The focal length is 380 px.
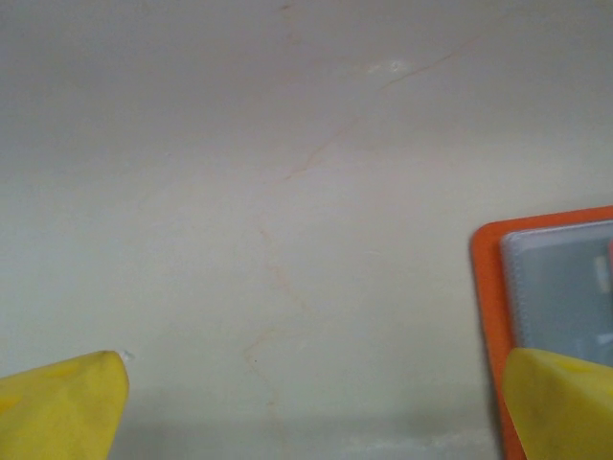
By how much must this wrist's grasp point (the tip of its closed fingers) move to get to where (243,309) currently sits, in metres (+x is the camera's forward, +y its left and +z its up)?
(0.030, 0.022, 0.009)

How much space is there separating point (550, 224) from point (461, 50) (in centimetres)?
6.6

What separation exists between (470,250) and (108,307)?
12.1cm

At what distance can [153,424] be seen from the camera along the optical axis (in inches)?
4.77

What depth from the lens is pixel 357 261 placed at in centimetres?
12.3

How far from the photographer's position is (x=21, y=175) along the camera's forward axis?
128 mm

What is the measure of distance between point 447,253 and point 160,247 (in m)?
0.10

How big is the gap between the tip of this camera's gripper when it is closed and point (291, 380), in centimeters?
3.2

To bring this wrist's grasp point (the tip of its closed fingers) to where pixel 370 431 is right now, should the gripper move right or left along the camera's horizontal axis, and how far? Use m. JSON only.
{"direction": "right", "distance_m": 0.019}

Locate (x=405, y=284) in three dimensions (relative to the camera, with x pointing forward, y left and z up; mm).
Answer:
(122, -32, -18)

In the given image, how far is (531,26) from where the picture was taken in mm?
127

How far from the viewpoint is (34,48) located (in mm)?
131

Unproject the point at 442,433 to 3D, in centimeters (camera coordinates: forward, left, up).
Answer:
(11.9, -4.3, -6.5)

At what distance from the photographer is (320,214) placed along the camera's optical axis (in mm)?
125

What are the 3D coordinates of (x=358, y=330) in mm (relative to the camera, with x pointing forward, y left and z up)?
(122, -17, -33)

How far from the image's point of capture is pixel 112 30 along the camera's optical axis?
13.1 cm

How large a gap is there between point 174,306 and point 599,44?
0.549ft

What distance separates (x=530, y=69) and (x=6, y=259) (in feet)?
0.62

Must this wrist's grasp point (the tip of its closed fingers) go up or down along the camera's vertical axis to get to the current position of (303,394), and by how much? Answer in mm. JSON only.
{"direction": "down", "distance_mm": 18}

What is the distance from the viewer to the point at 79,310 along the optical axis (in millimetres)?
124

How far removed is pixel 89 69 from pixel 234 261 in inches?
3.33

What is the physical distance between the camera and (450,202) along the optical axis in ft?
0.41
